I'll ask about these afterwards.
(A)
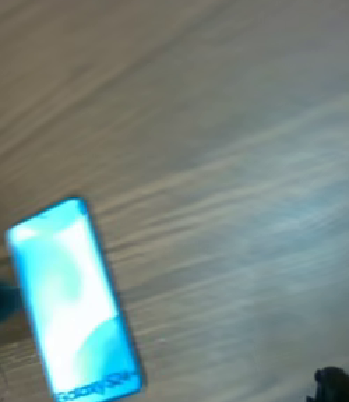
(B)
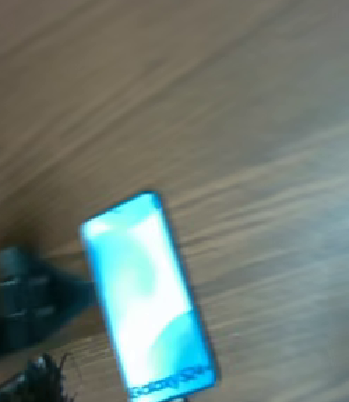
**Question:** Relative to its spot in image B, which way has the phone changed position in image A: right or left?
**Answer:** left

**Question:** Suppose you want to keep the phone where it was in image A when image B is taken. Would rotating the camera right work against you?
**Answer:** no

